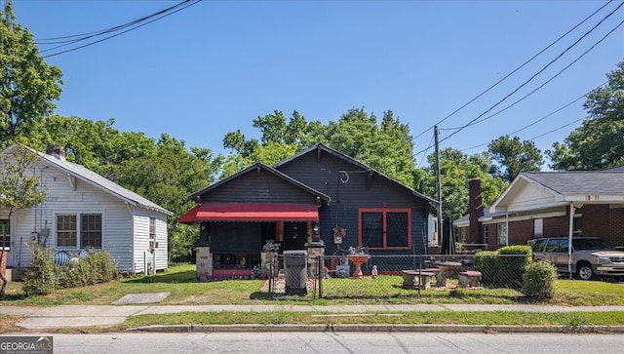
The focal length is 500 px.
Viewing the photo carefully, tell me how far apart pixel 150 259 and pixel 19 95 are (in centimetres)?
1783

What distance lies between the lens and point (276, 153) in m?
47.0

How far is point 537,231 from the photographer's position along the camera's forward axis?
24.7 metres

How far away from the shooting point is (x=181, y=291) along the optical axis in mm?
14953

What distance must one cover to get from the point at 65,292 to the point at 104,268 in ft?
10.8

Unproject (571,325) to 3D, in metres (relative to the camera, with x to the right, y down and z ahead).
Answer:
(5.28, 3.01, 10.13)

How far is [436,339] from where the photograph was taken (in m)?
9.15

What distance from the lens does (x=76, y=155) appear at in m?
46.0

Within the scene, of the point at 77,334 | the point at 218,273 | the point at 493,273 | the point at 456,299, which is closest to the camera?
the point at 77,334

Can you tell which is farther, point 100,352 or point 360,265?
point 360,265

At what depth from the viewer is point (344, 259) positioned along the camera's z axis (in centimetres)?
1923

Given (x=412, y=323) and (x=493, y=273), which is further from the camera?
(x=493, y=273)

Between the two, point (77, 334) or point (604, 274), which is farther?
point (604, 274)

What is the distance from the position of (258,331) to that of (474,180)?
22.3 meters

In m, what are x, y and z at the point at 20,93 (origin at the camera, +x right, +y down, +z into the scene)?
(-18.98, -5.47, 32.50)

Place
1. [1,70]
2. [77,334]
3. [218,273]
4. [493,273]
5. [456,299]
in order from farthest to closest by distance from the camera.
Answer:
[1,70] → [218,273] → [493,273] → [456,299] → [77,334]

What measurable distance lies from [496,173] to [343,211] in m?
58.8

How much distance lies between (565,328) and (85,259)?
48.1ft

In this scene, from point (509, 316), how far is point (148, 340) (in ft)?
24.4

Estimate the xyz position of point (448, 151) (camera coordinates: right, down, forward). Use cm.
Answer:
(1884, -349, 6856)

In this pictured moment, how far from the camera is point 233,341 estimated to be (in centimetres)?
888

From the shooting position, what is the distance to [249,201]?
19703 mm

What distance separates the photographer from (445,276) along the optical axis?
15.5 m
